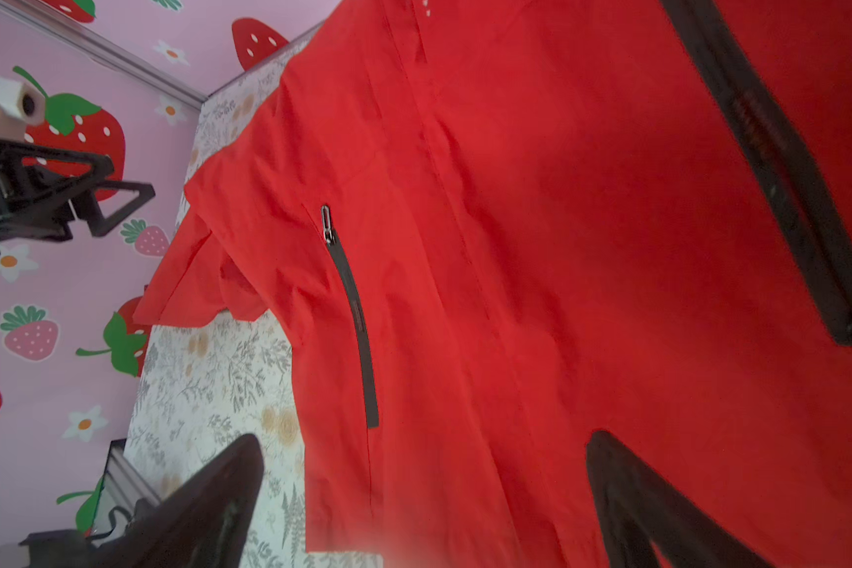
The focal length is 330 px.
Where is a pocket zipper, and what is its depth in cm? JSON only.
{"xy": [330, 236], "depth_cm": 33.7}
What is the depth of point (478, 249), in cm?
20.3
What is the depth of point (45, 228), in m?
0.317
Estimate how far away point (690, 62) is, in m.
0.156
